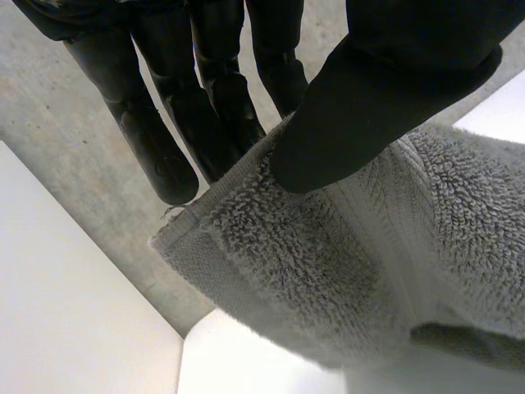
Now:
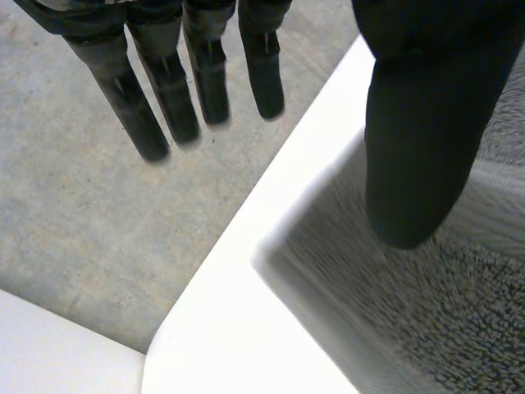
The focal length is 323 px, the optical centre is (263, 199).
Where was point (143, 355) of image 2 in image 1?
[182, 338]
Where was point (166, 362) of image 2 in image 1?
[204, 349]
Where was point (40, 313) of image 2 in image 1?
[131, 287]
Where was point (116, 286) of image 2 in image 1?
[180, 286]
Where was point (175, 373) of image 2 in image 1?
[212, 358]
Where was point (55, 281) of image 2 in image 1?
[144, 270]
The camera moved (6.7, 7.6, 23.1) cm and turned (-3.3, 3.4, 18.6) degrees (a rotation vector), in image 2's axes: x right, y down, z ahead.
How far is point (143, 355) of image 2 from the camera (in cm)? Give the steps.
In image 1: (182, 338)
Lens distortion: small
With the camera's turn undone = (182, 338) rotated by (3.3, -3.4, -18.6) degrees = (209, 339)
Shift in x = 209 − 143 = 66 px
Pixels from centre = 209 − 263 = -54 px
Depth = (focal length × move right − pixels from centre × move ahead) / shift = (323 × 6.7 − (-54) × 23.1) / 66 = (2164.1 − (-1247.4)) / 66 = 3411.5 / 66 = 51.7 cm
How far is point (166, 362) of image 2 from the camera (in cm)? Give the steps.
In image 1: (204, 349)
Lens distortion: small
With the camera's turn undone = (204, 349) rotated by (3.3, -3.4, -18.6) degrees = (233, 342)
Shift in x = 233 − 166 = 67 px
Pixels from centre = 233 − 263 = -30 px
Depth = (focal length × move right − pixels from centre × move ahead) / shift = (323 × 6.7 − (-30) × 23.1) / 67 = (2164.1 − (-693)) / 67 = 2857.1 / 67 = 42.6 cm
